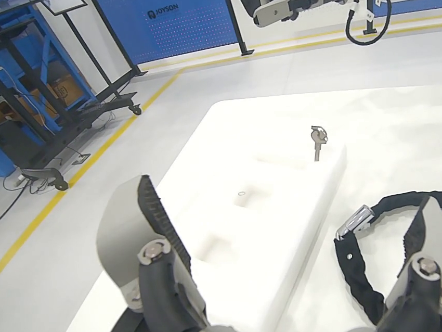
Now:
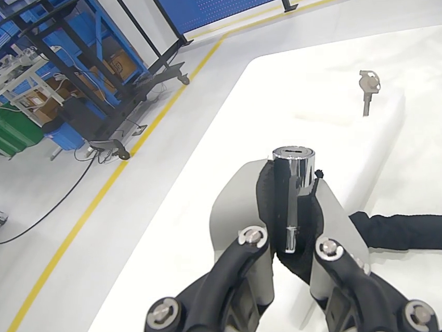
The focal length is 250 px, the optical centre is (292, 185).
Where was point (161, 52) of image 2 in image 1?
[112, 81]
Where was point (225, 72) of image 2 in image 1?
[181, 106]
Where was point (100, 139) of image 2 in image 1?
[35, 167]
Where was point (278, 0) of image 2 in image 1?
[236, 44]
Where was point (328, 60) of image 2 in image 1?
[284, 108]
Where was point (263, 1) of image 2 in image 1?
[221, 43]
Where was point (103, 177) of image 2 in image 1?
[35, 208]
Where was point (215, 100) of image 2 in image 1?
[169, 132]
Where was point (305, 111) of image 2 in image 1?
[265, 152]
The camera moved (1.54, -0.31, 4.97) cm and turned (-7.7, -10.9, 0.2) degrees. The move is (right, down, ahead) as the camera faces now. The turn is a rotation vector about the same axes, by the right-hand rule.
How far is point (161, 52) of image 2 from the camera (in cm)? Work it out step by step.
In image 1: (112, 81)
Lens distortion: too large to triangulate
Estimated depth ≈ 289.9 cm
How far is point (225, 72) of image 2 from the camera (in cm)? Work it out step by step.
In image 1: (181, 106)
Lens distortion: small
With the camera's turn undone = (181, 106) rotated by (7.7, 10.9, -0.2) degrees = (230, 74)
Parallax in x = 230 - 225 = 5 px, too small to triangulate
Estimated depth ≈ 218.5 cm
